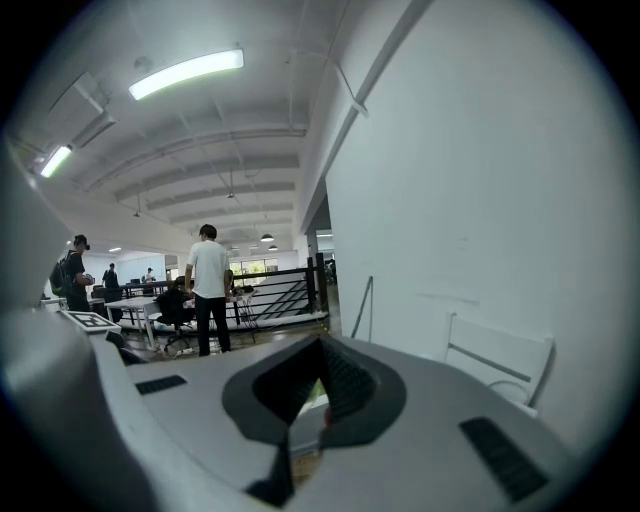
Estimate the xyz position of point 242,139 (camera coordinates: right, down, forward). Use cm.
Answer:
(-139.4, -211.9, 210.2)

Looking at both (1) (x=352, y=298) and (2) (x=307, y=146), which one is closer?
(1) (x=352, y=298)

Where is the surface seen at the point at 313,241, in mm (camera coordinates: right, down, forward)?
(-206, -474, 4253)

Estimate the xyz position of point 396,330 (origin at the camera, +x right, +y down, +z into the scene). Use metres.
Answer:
(0.412, 0.394, 0.726)

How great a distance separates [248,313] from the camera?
8.314ft

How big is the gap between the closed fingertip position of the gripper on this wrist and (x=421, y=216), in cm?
64.1

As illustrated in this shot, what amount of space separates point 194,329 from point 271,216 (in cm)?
430.4

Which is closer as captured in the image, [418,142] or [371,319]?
[418,142]

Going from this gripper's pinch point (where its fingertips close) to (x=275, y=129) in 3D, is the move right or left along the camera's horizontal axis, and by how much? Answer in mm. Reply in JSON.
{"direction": "left", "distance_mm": 770}

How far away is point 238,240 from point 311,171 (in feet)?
14.62

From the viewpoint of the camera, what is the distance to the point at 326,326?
7.668ft

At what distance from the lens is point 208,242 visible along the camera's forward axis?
5.111ft

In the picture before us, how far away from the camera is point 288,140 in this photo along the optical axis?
2611 millimetres

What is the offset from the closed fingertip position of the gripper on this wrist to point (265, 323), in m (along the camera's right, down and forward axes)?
(-0.952, 1.083, 2.311)

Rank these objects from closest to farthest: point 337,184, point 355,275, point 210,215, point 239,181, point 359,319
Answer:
point 359,319 → point 355,275 → point 337,184 → point 239,181 → point 210,215

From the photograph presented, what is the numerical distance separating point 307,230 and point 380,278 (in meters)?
3.56

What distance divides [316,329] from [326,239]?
116.15 inches

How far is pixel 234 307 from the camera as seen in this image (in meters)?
2.42

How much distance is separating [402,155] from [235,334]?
3.02 m

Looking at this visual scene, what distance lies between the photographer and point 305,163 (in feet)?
8.34

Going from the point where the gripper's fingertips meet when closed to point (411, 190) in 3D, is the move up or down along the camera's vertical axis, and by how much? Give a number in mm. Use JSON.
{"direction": "up", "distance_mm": 348}

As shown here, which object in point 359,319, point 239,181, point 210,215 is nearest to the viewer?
point 359,319

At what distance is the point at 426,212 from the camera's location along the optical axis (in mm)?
511

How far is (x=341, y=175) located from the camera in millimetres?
1273

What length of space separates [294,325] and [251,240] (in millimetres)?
4126

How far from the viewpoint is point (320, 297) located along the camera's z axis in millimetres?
2827

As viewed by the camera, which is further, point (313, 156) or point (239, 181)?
point (239, 181)
